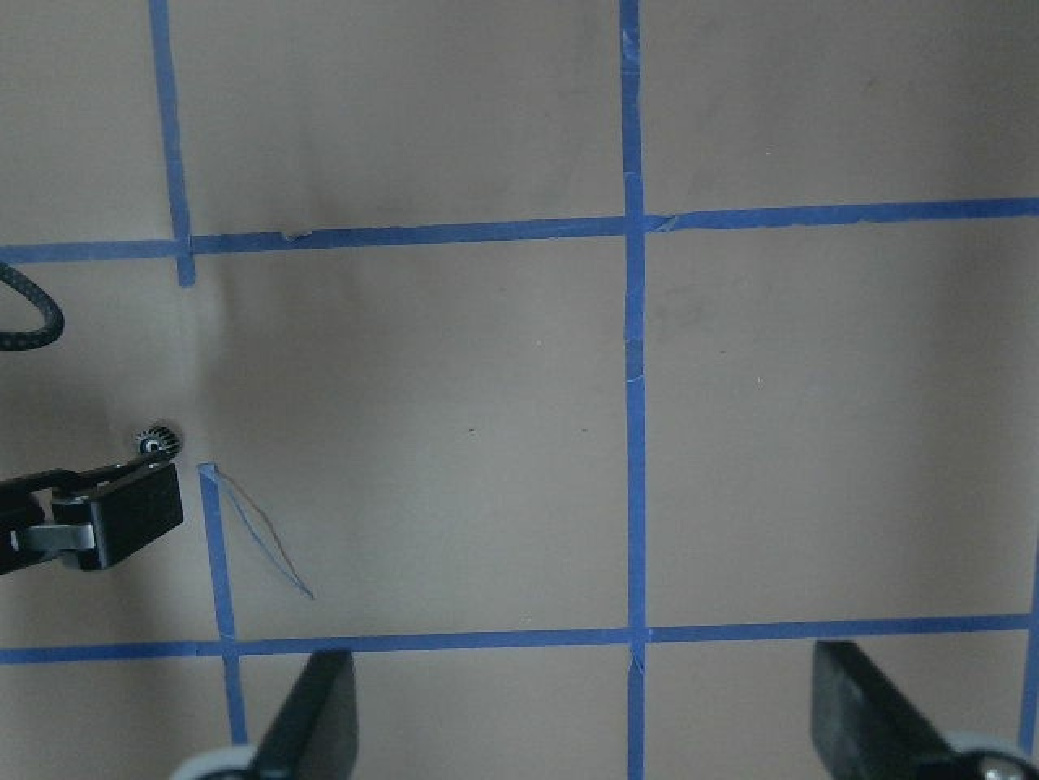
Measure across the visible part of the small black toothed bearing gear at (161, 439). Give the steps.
Real size ≈ 2.5 cm
Edges: (135, 437), (180, 442)
Apparent size = √((180 − 135)² + (442 − 437)²) = 45 px
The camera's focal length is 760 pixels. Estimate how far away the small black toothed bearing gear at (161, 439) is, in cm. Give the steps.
Depth = focal length × real size / apparent size = 760 × 2.5 / 45 = 42.2 cm
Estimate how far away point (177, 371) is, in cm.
42.6
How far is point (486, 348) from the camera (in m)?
0.42
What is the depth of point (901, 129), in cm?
39.7
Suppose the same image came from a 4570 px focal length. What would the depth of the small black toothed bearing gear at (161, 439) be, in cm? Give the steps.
Depth = focal length × real size / apparent size = 4570 × 2.5 / 45 = 253.9 cm
